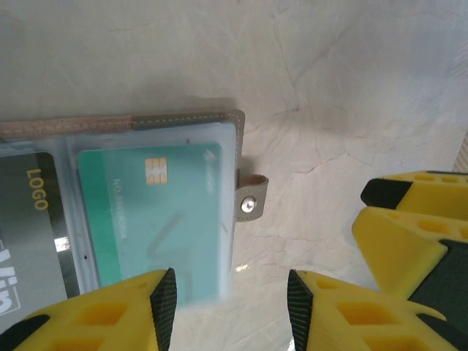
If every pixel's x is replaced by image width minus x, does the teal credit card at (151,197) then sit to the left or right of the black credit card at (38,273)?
left
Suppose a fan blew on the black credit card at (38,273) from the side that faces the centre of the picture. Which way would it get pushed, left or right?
left
